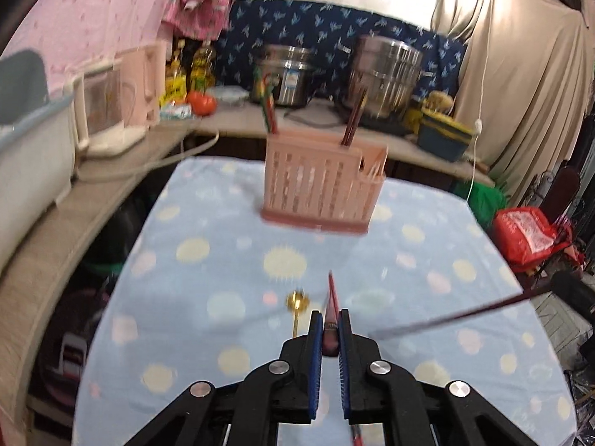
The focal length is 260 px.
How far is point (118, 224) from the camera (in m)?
0.473
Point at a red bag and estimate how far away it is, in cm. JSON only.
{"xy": [522, 233], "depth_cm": 91.5}
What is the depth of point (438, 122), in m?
0.768
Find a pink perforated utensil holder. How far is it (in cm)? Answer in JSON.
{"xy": [321, 183], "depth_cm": 37.8}
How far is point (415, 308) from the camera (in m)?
0.346
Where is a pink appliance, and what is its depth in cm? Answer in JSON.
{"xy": [137, 114], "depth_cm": 46.1}
